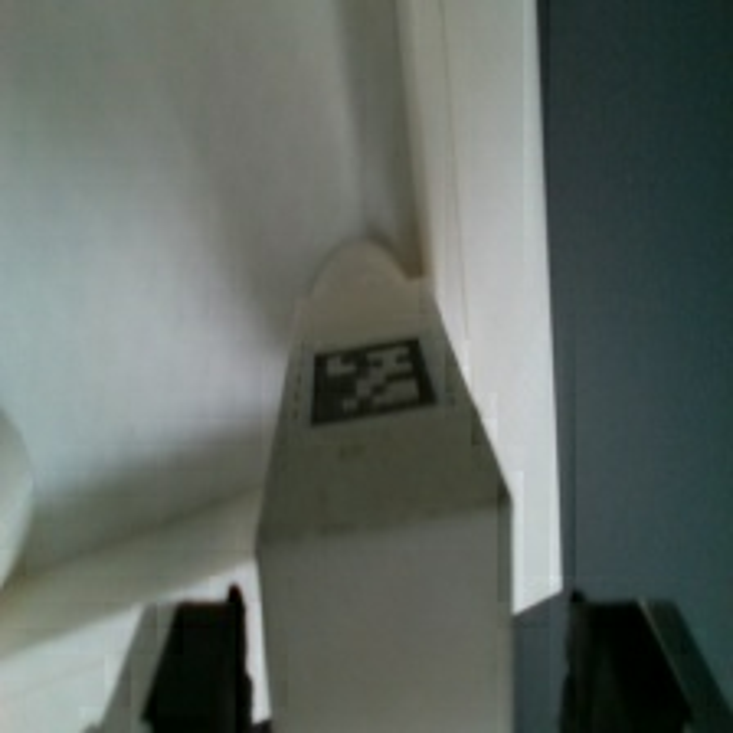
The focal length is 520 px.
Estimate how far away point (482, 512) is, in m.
0.066
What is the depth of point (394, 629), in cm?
6.9
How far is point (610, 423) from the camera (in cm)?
16.7
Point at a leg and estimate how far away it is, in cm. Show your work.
Pixel: (381, 492)
Endpoints: (265, 490), (504, 486)
Span in the image = √((504 − 265)² + (490 − 486)²) = 239 px
Physical span ≈ 3.2 cm
Distance from the camera = focal length × physical span / span in the image = 520 × 3.2 / 239 = 7.0 cm
